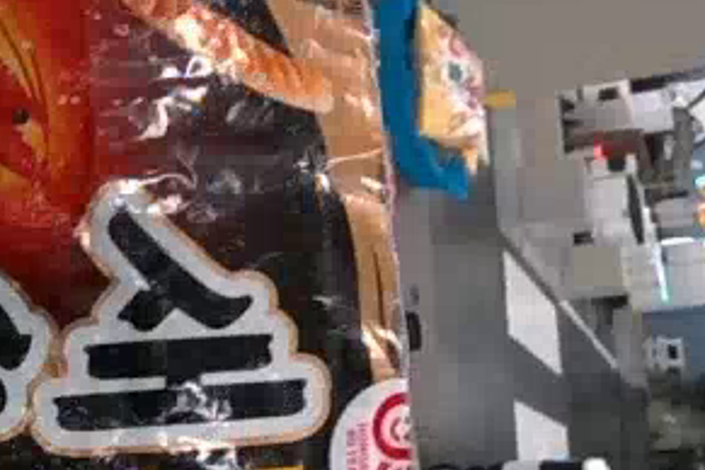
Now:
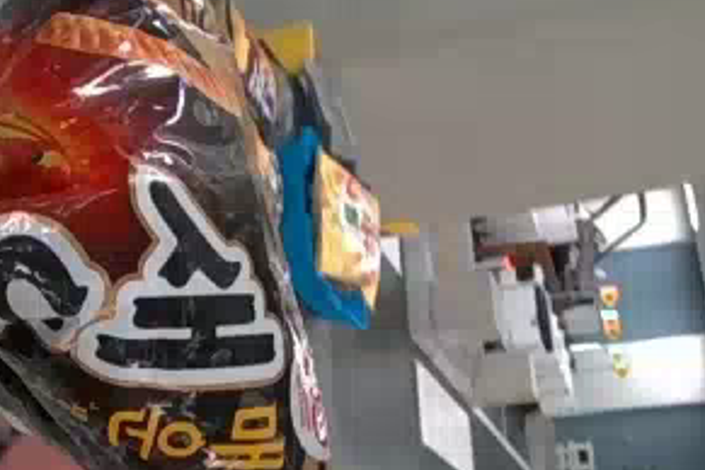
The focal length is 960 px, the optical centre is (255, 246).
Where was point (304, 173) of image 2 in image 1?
[403, 27]
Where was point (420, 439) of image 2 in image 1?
[506, 332]
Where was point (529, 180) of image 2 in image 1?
[642, 41]
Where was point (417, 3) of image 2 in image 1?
out of view
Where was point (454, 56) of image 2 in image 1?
out of view
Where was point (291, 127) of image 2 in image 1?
out of view
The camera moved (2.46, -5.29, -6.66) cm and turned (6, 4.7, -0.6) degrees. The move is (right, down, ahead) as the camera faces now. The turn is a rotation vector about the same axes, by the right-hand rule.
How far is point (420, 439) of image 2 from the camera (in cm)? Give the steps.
Match in image 1: (506, 332)
Lens distortion: small
With the camera's turn undone = (506, 332) rotated by (-6, -4.7, 0.6) degrees = (425, 434)
Disparity in x = 425 − 420 = 5 px, too small to triangulate
Estimated depth ≈ 584.9 cm
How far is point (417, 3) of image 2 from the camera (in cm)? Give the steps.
Match in image 1: out of view, so can't triangulate
Estimated depth ≈ 156.5 cm
